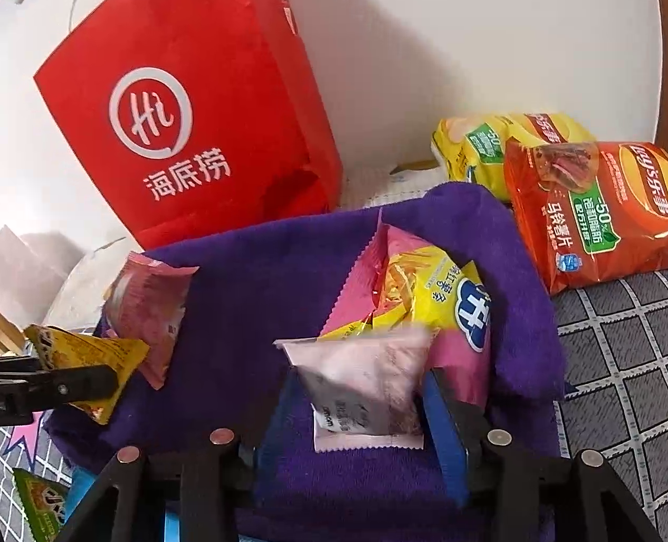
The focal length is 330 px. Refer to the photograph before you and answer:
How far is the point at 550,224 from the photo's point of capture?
0.162 metres

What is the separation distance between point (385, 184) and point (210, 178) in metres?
0.171

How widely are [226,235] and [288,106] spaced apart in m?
0.117

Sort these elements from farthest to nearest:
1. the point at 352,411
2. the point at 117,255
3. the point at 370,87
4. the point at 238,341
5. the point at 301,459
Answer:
the point at 117,255
the point at 370,87
the point at 238,341
the point at 301,459
the point at 352,411

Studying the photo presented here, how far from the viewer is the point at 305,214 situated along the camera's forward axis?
28.0cm

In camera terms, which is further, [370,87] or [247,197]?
[370,87]

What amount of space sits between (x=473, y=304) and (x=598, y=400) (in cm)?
9.5

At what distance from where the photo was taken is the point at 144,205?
11.07 inches

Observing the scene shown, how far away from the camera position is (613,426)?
10.4 cm

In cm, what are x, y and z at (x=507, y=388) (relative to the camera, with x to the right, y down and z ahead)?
(7.5, 5.1, 12.1)

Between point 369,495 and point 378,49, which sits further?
point 378,49

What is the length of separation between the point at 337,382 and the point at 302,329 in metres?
0.102

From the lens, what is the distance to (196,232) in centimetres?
29.9

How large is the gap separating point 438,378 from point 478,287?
0.060 metres

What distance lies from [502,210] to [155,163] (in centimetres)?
27.6

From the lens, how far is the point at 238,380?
19.6 cm

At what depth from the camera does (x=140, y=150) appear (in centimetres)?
23.3

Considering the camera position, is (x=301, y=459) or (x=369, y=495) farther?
(x=301, y=459)

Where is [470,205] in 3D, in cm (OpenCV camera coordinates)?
(8.8, -4.4, 19.6)

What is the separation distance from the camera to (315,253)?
24.2 centimetres

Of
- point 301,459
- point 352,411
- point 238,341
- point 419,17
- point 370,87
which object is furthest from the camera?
point 370,87

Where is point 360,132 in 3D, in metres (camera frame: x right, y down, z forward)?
(0.027, -0.155, 0.338)

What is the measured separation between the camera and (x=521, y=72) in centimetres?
26.3
